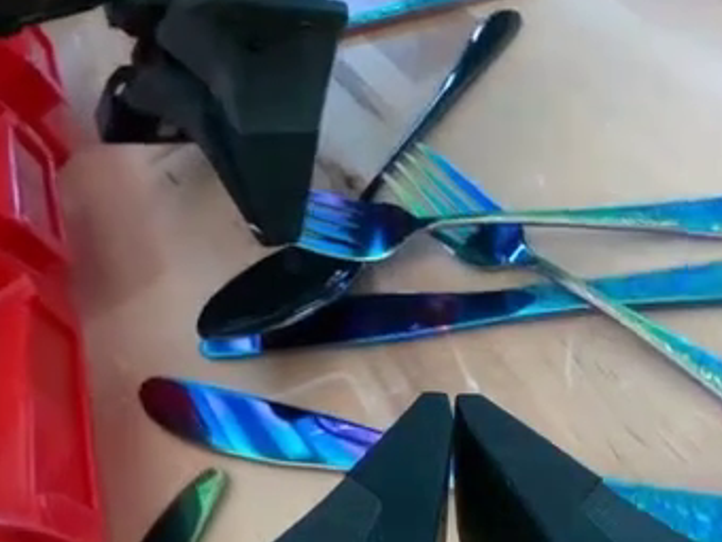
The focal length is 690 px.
what depth is point (281, 387) at
Give it in centimeters. Answer: ~22.5 cm
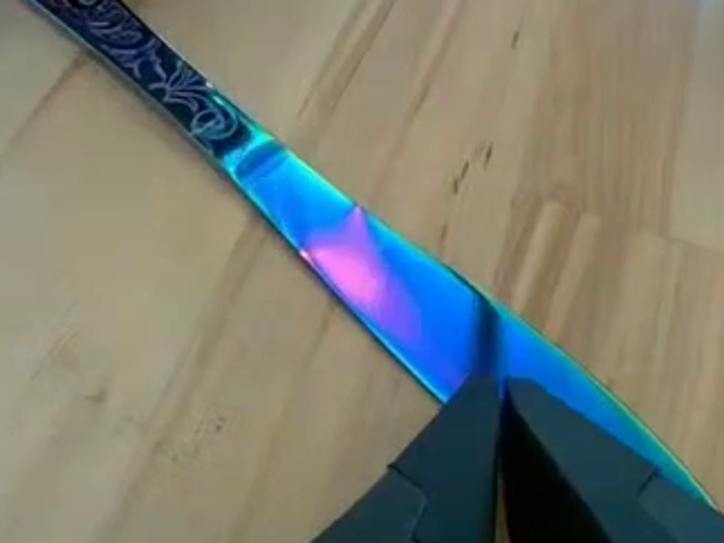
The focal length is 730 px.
what depth is point (451, 528) at
Give it in centimeters. Answer: ~6.1 cm
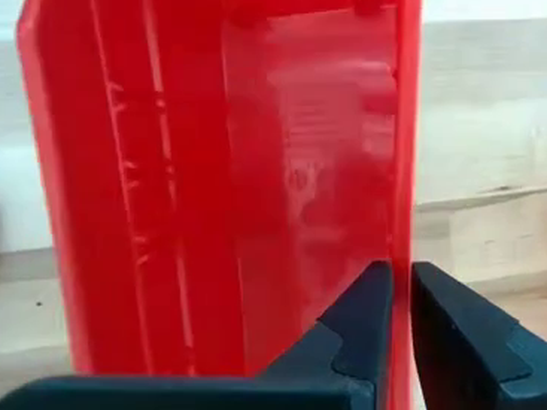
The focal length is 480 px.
what depth is point (342, 212) at
Give it in centimeters. Answer: ~18.8 cm
